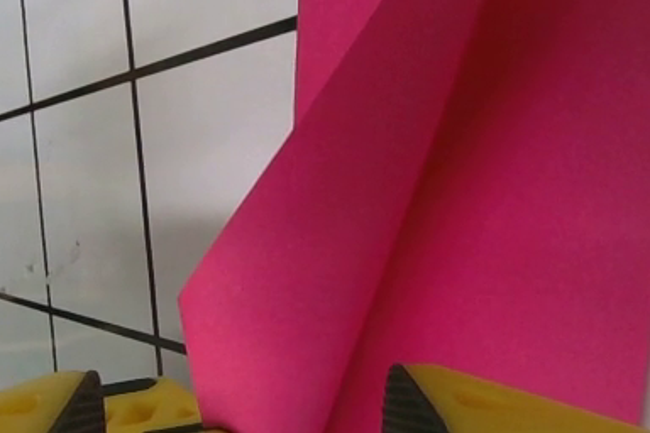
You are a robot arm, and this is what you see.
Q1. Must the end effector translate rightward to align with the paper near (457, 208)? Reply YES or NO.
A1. YES

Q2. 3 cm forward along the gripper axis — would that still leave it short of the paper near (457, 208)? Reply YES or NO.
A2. YES

